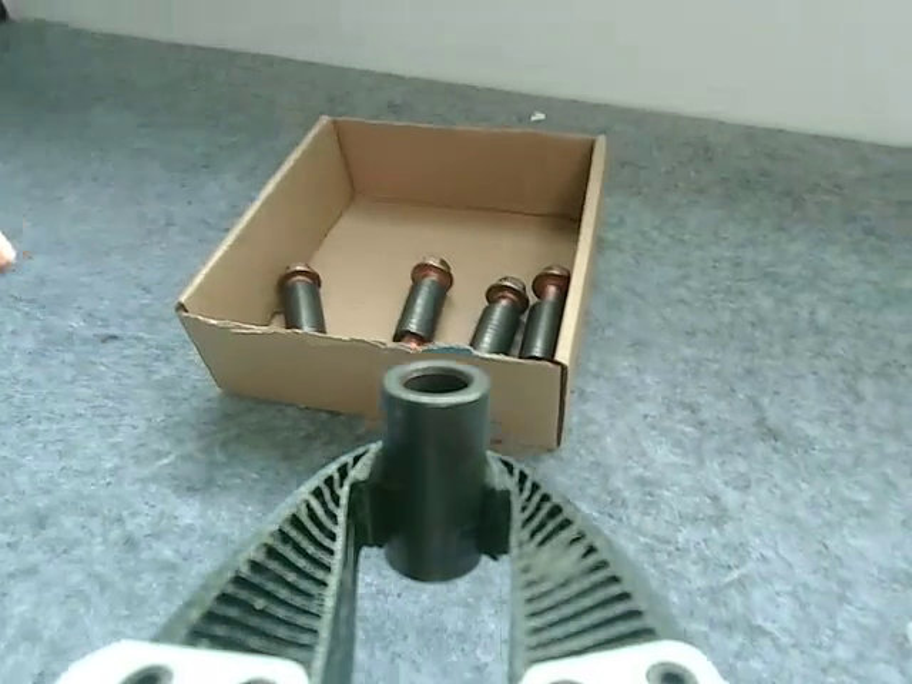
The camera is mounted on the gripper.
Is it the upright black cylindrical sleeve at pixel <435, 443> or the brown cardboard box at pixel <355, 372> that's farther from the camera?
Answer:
the brown cardboard box
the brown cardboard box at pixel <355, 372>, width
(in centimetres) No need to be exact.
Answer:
15 centimeters
